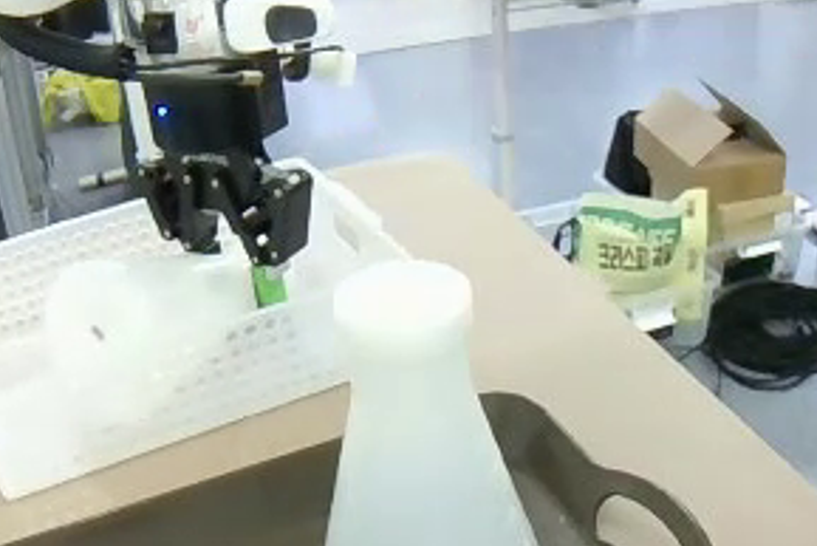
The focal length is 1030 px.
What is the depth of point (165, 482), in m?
0.548
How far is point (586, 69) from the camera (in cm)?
392.3
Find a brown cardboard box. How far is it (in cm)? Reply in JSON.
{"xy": [719, 154], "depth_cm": 207.4}
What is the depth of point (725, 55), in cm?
407.1
